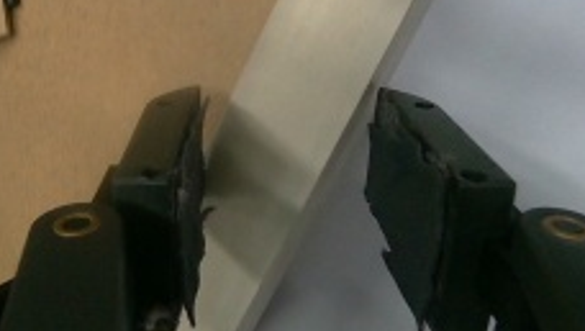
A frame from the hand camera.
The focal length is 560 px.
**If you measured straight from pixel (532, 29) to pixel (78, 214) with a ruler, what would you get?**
I'd say 0.158 metres.

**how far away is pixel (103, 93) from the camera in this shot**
0.128 metres.

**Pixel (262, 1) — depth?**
Somewhere near 0.114 metres.

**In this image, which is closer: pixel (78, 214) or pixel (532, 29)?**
Should be pixel (78, 214).

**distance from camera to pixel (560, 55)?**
Its depth is about 0.176 metres.

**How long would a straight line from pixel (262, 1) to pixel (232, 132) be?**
Best guess: 0.033 metres.

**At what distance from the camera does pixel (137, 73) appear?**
The camera is 0.125 metres from pixel (137, 73).

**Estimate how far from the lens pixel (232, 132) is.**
About 0.098 metres from the camera.

